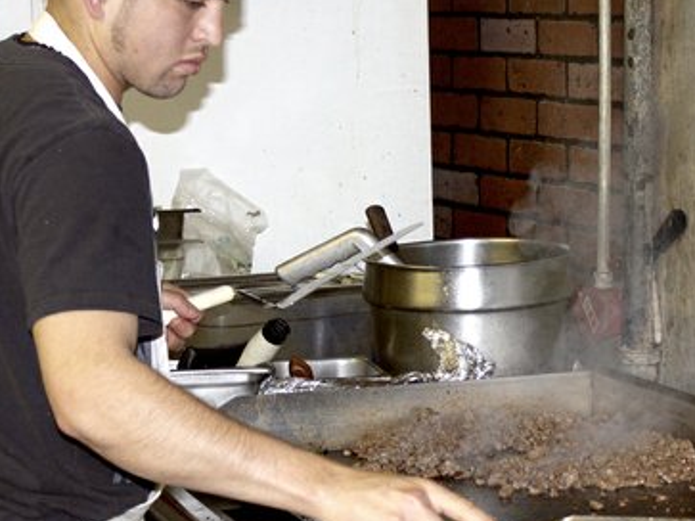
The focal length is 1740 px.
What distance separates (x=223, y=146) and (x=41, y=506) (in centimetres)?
206

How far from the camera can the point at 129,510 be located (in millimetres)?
2558

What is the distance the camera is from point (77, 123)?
226 cm

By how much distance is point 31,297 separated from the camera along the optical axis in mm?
2187

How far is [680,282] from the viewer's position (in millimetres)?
3776

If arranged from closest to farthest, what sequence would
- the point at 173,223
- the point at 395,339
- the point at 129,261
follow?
the point at 129,261 < the point at 395,339 < the point at 173,223

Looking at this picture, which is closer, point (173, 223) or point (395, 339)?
point (395, 339)

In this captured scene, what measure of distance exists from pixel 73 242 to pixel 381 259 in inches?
59.8

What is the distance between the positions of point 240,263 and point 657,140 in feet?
3.73

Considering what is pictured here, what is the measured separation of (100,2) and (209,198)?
6.03 ft

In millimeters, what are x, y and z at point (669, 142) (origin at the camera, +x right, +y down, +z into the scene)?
(704, -258, 3767)

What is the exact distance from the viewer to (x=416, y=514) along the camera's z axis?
2155 millimetres

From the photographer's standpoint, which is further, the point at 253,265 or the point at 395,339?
the point at 253,265

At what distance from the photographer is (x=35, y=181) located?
7.33 feet

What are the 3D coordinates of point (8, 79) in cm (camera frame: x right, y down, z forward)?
(-46, -25, 239)

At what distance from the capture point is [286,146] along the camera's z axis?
14.7ft

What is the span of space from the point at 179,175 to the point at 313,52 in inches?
18.3

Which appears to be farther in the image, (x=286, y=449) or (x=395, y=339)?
(x=395, y=339)

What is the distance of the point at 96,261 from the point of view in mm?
2177

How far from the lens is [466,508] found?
221 centimetres

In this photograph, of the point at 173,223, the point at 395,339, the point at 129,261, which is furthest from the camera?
the point at 173,223

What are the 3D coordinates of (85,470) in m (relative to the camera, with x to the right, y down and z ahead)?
(-0.37, 0.29, 2.48)

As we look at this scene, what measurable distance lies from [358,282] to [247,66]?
0.65m
